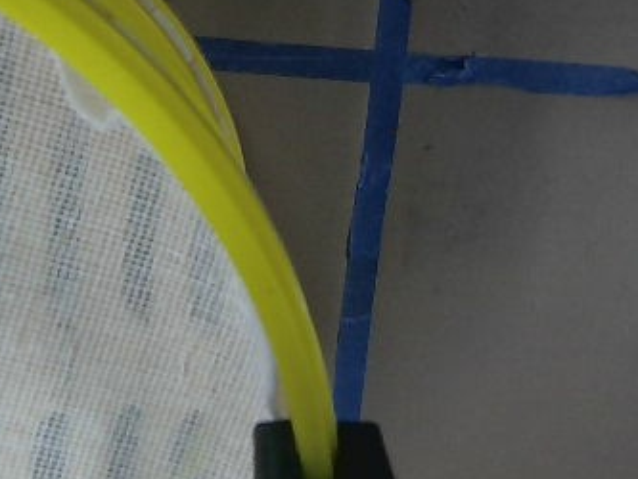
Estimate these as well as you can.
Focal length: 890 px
How far away does pixel (215, 64) sit from the point where this was shot? A rough figure will do.
264mm
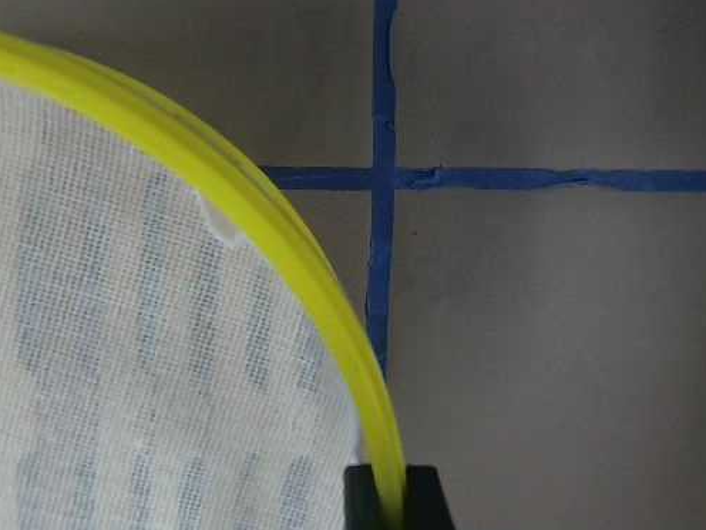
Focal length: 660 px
How far away does pixel (114, 477) sit from the point where this was shot? A rough figure will do.
188mm
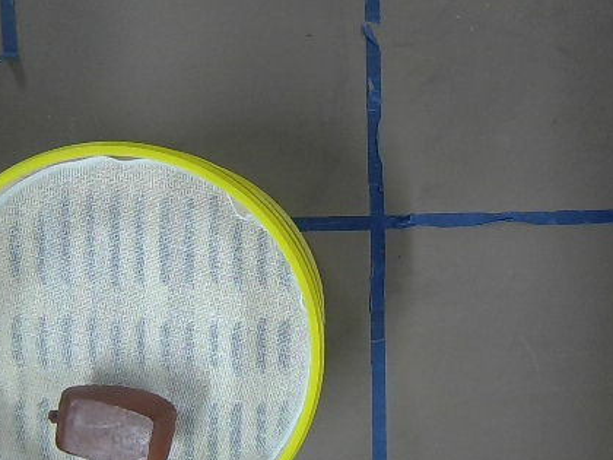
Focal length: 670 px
How far away does pixel (334, 12) sit from the point where this was shot? A rough figure will do.
459mm
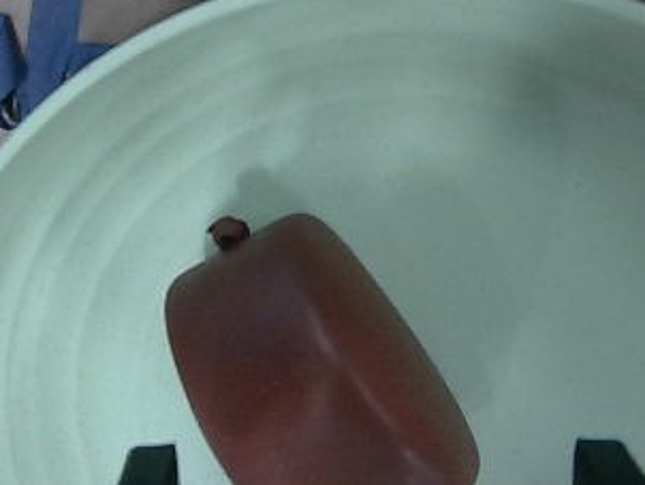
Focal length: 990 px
How far away does pixel (594, 142) sit from the point where this was shot? A rough figure will do.
184mm
